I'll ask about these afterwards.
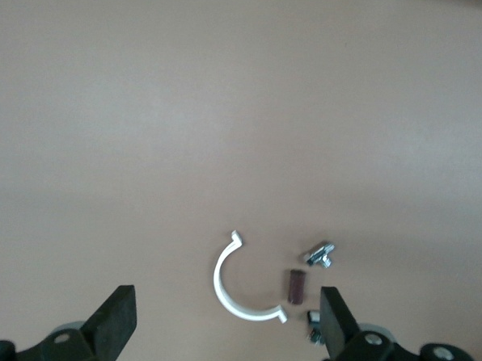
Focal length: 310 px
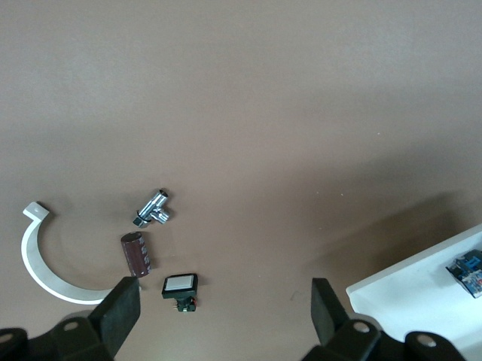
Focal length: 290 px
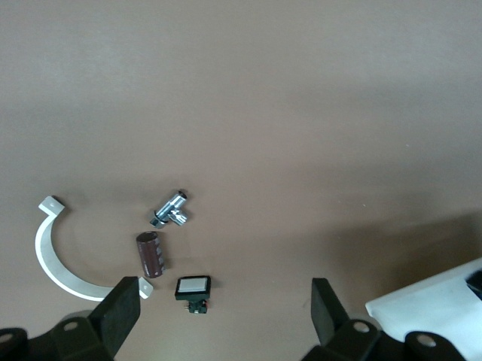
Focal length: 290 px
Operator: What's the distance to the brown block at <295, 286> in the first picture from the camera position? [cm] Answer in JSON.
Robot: {"result_cm": 58.5}
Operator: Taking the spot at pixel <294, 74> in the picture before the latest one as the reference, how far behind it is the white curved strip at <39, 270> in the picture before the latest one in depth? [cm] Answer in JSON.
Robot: {"result_cm": 6.7}
